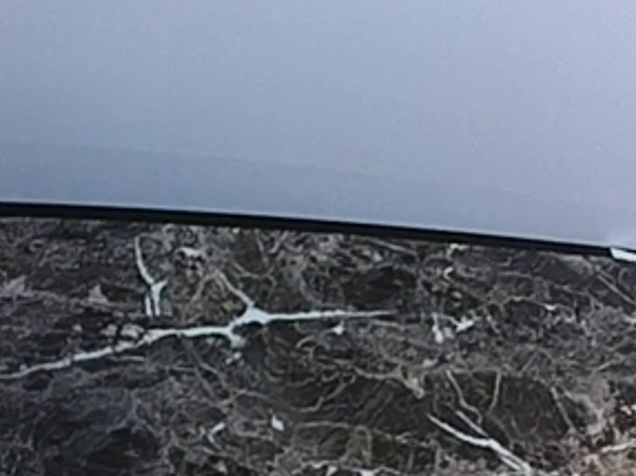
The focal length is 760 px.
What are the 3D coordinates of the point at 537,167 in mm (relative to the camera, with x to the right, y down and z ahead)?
(186, -62, 629)

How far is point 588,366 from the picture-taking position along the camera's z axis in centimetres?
56.9

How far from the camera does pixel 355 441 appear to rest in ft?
1.474

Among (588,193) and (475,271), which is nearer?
(475,271)

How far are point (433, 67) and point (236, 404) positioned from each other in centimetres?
27.4

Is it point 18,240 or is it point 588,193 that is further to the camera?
point 588,193

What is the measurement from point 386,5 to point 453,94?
0.319 ft

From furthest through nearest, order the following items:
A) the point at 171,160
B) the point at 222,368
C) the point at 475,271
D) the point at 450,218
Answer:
the point at 450,218, the point at 475,271, the point at 171,160, the point at 222,368

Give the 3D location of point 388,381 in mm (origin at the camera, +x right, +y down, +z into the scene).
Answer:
(47, 94, 494)

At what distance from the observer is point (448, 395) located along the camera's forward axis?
1.641 feet

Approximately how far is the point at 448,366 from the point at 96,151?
287 mm

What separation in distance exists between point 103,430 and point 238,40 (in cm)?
25.9

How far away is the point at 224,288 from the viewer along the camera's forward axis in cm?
50.8

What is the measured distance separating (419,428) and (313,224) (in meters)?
0.188

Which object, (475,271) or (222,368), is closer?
(222,368)

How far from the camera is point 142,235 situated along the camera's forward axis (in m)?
0.522

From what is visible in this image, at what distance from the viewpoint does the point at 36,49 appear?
1.474ft

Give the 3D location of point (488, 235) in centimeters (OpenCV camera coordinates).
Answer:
(15.3, -0.3, 67.5)

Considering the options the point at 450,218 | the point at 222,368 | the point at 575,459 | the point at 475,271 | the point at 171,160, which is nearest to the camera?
the point at 222,368

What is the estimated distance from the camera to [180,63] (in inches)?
19.11

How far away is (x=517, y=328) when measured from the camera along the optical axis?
0.574 meters

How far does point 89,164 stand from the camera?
20.45 inches

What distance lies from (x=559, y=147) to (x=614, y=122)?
55 millimetres
